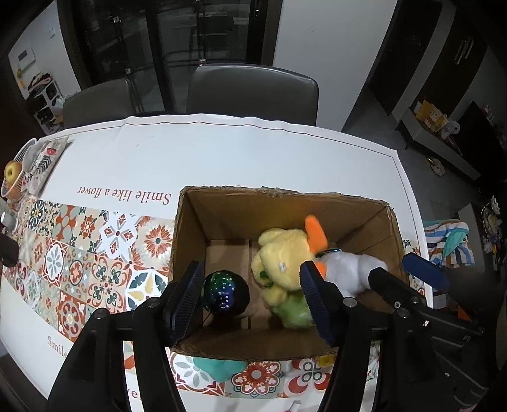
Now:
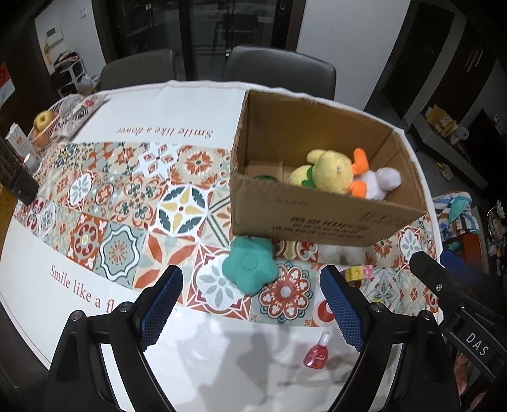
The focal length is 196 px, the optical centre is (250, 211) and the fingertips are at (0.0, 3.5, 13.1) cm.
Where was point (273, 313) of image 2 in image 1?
[246, 390]
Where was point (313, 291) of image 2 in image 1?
[283, 371]
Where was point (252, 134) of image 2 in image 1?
[204, 220]
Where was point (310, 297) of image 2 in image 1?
[280, 377]
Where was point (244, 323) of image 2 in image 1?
[221, 397]
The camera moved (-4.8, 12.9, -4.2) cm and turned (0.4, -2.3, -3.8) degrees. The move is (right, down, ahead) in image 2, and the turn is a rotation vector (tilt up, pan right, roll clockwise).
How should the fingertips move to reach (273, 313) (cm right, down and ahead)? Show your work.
In image 1: (246, 390)
Lens distortion: too large to triangulate
Depth ≈ 24.2 cm
Right of the camera ≈ 3.1 cm
Down from the camera ≈ 14.0 cm
From the fingertips = (right, down, depth) − fingertips = (3.1, 14.0, 24.2) − (0.0, 3.5, 13.1) = (3.1, 10.5, 11.1) cm
Between the fingers? no
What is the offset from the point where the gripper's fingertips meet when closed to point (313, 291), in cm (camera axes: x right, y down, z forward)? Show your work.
In image 1: (283, 371)
Lens distortion: too large to triangulate
Depth ≈ 26.2 cm
Right of the camera ≈ 9.2 cm
Down from the camera ≈ 11.8 cm
From the fingertips = (right, down, depth) − fingertips = (9.2, 11.8, 26.2) − (0.0, 3.5, 13.1) = (9.2, 8.3, 13.1) cm
Between the fingers? no
